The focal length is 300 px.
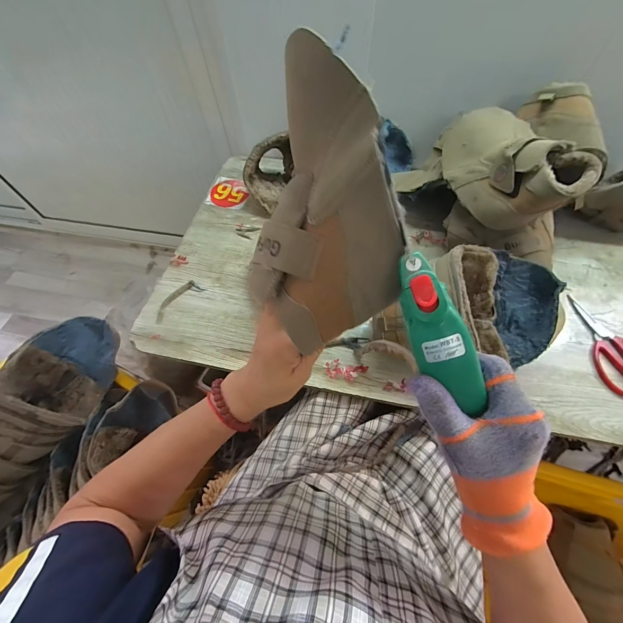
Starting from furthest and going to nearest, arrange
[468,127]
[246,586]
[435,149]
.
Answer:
[435,149], [468,127], [246,586]

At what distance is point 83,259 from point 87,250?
60 mm

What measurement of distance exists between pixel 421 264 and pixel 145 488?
1.042 feet

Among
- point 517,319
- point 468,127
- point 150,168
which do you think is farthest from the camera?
point 150,168

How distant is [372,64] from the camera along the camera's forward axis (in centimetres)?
69.9

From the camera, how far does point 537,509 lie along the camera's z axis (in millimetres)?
214

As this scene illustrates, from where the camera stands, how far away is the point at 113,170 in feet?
5.702

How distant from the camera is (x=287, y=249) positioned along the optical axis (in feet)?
0.765

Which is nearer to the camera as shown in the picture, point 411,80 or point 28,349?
point 28,349

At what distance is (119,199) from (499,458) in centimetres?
224.0

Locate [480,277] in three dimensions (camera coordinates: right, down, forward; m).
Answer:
(0.263, -0.052, 0.460)

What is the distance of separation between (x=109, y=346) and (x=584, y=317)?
95.3cm

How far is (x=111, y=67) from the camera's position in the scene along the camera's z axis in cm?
146.1

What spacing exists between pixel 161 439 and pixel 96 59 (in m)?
1.931

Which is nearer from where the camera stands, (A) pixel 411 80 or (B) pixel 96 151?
(A) pixel 411 80

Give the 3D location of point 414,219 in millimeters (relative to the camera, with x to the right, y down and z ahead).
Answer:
(240, -216, 692)

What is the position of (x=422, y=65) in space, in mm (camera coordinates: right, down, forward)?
(257, -570, 687)

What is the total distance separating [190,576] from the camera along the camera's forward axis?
222 mm

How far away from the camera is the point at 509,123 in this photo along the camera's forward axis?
1.788 feet

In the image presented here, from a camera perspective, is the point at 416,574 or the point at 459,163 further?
the point at 459,163

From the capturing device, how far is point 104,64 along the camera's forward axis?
4.707ft

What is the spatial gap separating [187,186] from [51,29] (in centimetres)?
93.7

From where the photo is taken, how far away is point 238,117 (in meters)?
0.764
